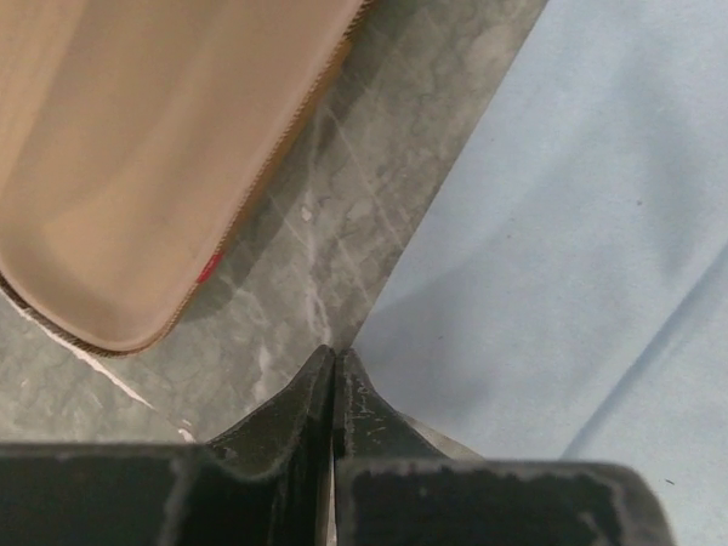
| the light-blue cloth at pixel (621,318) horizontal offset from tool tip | 8cm right. |
